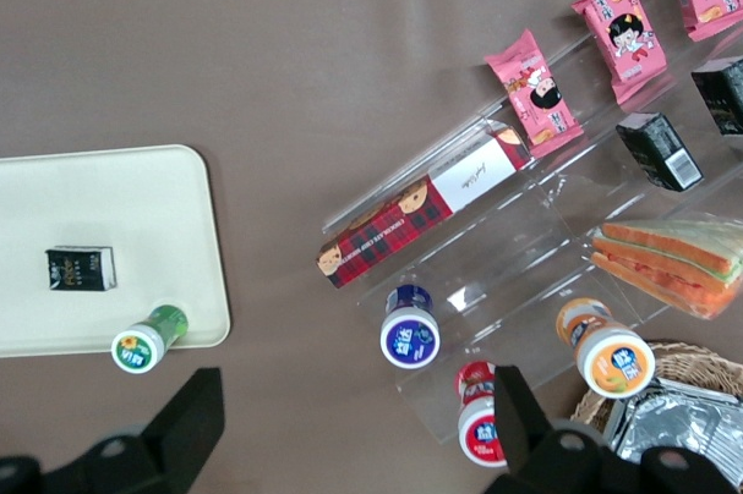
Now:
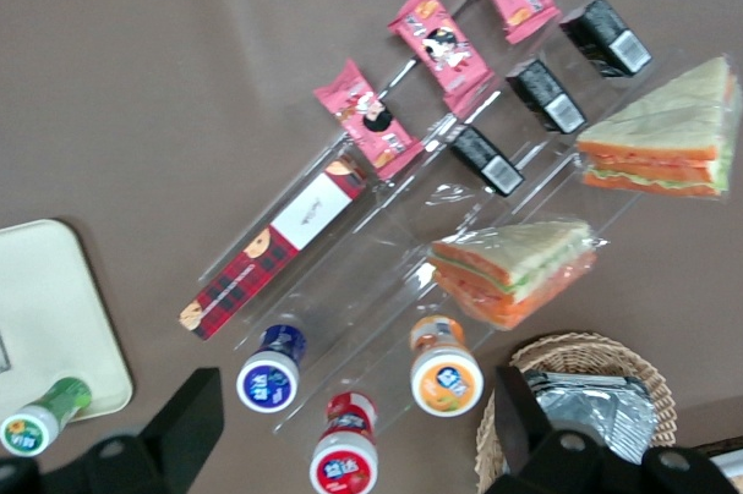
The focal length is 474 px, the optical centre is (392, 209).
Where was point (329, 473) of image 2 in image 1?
[480, 436]
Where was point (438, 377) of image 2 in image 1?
[614, 356]
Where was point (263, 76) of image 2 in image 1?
[424, 36]
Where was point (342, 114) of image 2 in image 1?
[511, 85]
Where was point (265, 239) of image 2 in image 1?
[421, 195]
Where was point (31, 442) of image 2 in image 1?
[139, 359]
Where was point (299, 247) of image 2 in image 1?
[453, 210]
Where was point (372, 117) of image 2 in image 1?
[541, 93]
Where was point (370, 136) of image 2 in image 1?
[534, 111]
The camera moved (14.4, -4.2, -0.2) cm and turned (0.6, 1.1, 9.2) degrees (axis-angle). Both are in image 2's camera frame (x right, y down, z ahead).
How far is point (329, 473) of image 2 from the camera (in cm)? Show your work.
In image 1: (480, 436)
Lens distortion: small
Without the rotation = (480, 436) rotated by (-0.6, -1.1, -9.2) degrees = (507, 425)
Shift in x = 507 - 329 = 178 px
Pixels from centre = 507 - 392 = 115 px
Depth = (focal length * move right - pixels from centre * move ahead) / shift = (474 * 14.4 - 115 * (-0.2)) / 178 = (6825.6 - (-23)) / 178 = 6848.6 / 178 = 38.5 cm
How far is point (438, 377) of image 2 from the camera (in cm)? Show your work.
In image 1: (614, 356)
Lens distortion: small
Without the rotation = (614, 356) rotated by (-0.6, -1.1, -9.2) degrees = (624, 324)
Shift in x = 624 - 438 = 186 px
Pixels from centre = 624 - 392 = 232 px
Depth = (focal length * move right - pixels from centre * move ahead) / shift = (474 * 14.4 - 232 * (-0.2)) / 186 = (6825.6 - (-46.4)) / 186 = 6872 / 186 = 36.9 cm
